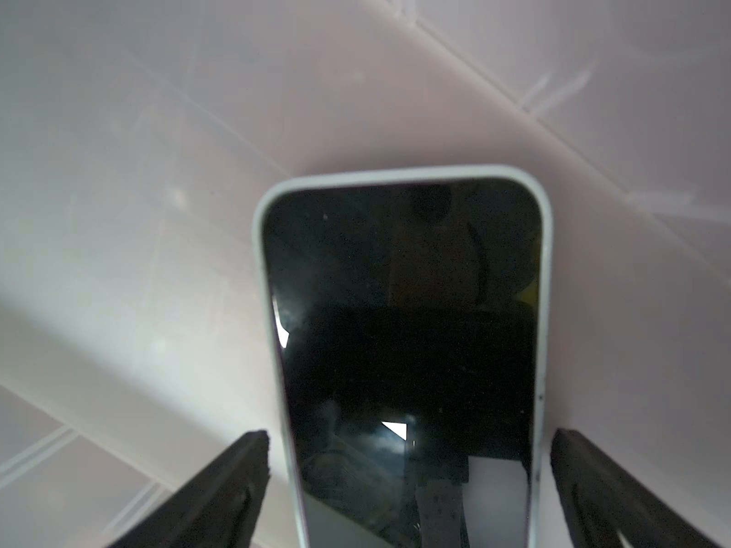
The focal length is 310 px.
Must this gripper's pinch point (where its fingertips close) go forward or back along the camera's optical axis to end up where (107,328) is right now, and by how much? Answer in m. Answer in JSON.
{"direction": "forward", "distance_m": 0.021}

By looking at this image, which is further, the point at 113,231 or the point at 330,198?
the point at 113,231

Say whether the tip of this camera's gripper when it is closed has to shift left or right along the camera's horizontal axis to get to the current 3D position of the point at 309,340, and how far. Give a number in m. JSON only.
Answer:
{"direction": "left", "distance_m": 0.025}

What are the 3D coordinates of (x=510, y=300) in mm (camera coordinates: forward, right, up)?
(80, 39, -7)

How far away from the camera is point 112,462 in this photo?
0.129 metres

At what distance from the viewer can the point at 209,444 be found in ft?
0.393

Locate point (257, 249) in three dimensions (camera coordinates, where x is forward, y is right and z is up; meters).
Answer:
(0.091, -0.030, 0.007)

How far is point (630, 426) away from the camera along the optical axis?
9.1 cm

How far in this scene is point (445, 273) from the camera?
0.270 ft

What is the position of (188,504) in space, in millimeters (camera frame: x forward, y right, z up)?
(78, -42, -52)

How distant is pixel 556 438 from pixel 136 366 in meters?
0.142

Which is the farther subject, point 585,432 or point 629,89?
point 585,432

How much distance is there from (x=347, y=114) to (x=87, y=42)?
0.077m

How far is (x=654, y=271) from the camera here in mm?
81

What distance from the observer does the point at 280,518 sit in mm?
116

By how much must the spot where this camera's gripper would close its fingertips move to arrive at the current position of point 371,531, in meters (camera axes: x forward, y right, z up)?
(0.007, -0.007, -0.028)

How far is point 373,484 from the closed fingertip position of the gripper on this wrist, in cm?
1.3

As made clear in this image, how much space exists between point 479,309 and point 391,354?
28 millimetres

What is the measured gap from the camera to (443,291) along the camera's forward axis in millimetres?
83

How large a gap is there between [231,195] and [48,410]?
0.111 metres

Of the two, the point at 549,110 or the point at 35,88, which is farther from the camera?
the point at 35,88

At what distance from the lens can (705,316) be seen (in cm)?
8.1

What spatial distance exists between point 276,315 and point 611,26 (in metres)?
0.111

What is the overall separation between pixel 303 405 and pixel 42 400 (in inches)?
4.23

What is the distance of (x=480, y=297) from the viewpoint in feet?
0.267
